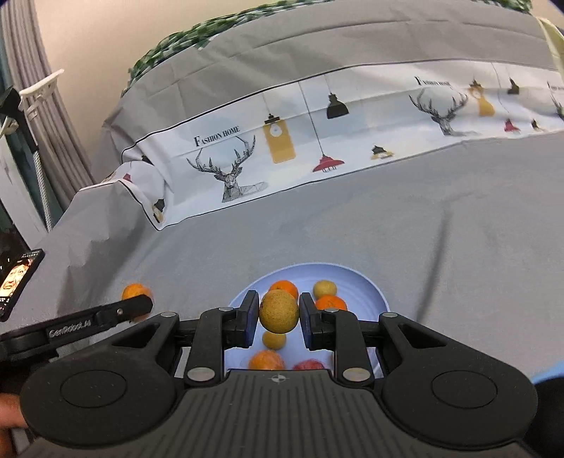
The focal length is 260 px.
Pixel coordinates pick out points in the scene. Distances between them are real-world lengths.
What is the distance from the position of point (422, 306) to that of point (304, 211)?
0.293m

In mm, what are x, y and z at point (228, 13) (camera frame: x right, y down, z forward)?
(-158, -708, 610)

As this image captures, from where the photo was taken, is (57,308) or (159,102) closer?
(57,308)

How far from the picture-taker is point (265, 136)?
0.659 meters

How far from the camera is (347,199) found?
488 millimetres

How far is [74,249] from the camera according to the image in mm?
372

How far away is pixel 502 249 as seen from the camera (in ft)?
0.884

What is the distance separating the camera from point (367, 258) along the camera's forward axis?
0.358m

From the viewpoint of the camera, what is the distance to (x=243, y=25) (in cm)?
54.8

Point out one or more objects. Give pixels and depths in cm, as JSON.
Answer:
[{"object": "grey cloth", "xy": [423, 211], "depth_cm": 39.2}, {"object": "speckled yellow-brown round fruit", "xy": [279, 311], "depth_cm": 12.5}]

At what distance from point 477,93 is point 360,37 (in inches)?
14.79

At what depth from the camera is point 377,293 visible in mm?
276

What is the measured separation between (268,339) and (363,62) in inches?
25.72

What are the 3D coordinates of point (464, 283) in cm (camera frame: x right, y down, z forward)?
(22.5, 5.7, 25.9)

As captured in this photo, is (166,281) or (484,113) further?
(484,113)

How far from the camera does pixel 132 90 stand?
2.077 ft

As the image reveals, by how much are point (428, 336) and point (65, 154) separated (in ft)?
4.055

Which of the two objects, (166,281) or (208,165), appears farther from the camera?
(208,165)
